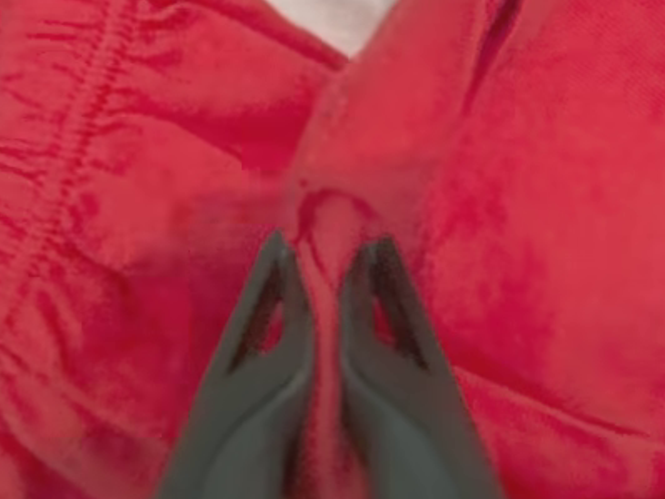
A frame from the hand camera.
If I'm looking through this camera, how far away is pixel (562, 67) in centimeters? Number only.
14.4
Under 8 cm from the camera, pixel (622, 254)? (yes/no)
no
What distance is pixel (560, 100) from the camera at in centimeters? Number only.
14.3
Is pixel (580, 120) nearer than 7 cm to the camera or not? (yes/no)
no
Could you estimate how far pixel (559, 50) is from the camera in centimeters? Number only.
14.4
